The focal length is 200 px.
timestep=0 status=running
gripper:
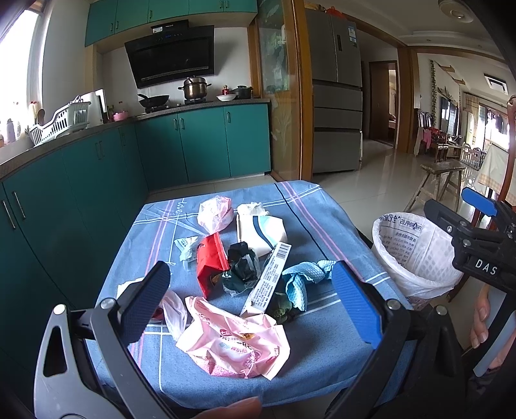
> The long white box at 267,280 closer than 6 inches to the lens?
no
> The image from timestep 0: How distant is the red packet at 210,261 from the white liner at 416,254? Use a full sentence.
The vector from the white liner at 416,254 to the red packet at 210,261 has a length of 22.3 inches.
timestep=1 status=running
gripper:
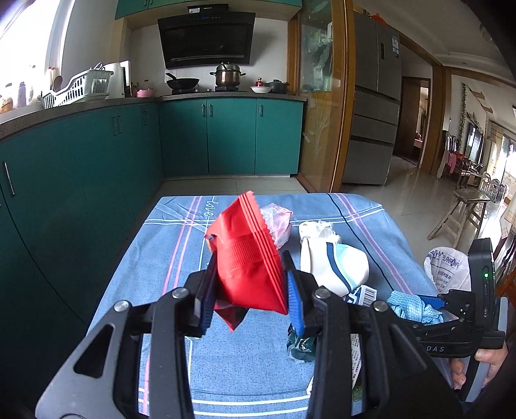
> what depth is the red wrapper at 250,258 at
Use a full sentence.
The z-distance from the camera to the red wrapper at 250,258 is 4.0 inches.
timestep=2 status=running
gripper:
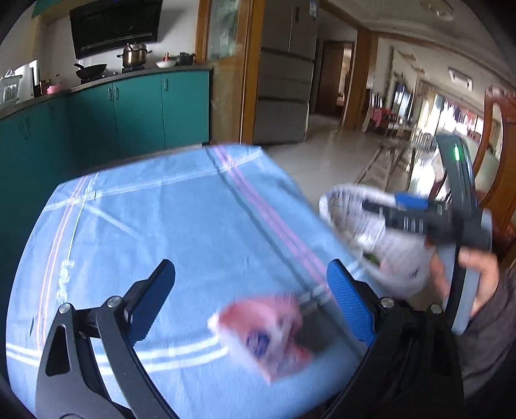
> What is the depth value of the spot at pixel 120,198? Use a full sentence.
The spot at pixel 120,198 lies at roughly 11.8 inches from the camera.
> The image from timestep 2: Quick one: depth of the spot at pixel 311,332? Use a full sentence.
The z-distance from the camera to the spot at pixel 311,332 is 6.1 inches.
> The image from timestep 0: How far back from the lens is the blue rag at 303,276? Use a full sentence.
Measured from the camera, the blue rag at 303,276 is 10.0 inches away.
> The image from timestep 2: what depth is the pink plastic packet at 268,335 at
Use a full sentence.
From where the picture was taken, the pink plastic packet at 268,335 is about 4.2 inches away.
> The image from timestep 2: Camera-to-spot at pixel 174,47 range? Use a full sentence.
Measured from the camera, the spot at pixel 174,47 is 56.4 inches away.
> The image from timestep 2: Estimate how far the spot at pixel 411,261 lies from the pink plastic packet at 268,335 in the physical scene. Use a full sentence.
The Euclidean distance from the pink plastic packet at 268,335 to the spot at pixel 411,261 measures 16.0 inches.
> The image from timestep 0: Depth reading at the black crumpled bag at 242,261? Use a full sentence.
Along the camera's viewing axis, the black crumpled bag at 242,261 is 10.1 inches out.
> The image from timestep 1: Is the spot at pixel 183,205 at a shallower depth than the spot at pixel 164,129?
yes
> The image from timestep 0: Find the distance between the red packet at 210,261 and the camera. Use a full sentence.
The red packet at 210,261 lies at roughly 10.0 inches from the camera.
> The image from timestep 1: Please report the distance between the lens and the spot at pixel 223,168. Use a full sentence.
The camera sees the spot at pixel 223,168 at a depth of 68.9 inches.
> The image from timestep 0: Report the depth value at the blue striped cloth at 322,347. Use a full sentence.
Along the camera's viewing axis, the blue striped cloth at 322,347 is 7.4 inches out.
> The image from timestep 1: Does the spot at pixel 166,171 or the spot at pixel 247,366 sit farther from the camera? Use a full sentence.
Between the spot at pixel 166,171 and the spot at pixel 247,366, the one lying at greater depth is the spot at pixel 166,171.
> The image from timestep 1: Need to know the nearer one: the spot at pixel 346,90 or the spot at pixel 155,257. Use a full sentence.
Depth-wise, of the spot at pixel 346,90 and the spot at pixel 155,257, the nearer is the spot at pixel 155,257.
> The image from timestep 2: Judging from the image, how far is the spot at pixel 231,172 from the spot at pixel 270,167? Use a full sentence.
The distance from the spot at pixel 231,172 to the spot at pixel 270,167 is 3.1 inches.
